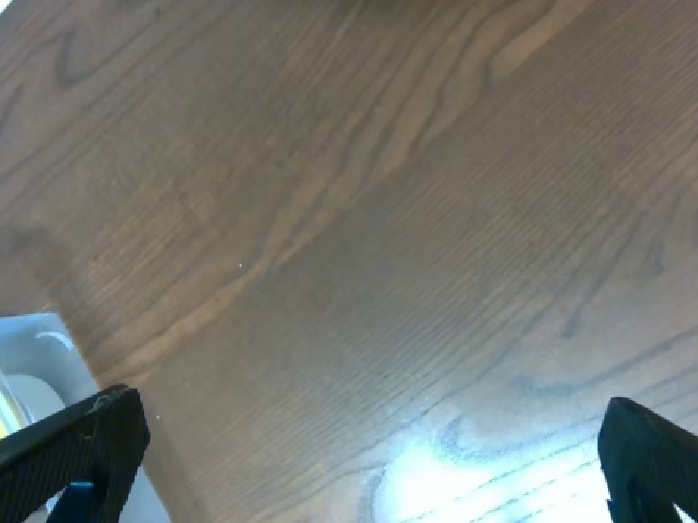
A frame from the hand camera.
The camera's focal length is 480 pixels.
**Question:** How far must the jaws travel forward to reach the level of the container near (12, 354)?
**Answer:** 241 millimeters

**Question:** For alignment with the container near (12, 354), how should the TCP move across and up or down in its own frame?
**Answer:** left: 288 millimeters / down: 160 millimeters

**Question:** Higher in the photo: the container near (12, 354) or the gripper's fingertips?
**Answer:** the container near (12, 354)

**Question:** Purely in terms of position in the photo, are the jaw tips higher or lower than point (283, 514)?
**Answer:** higher

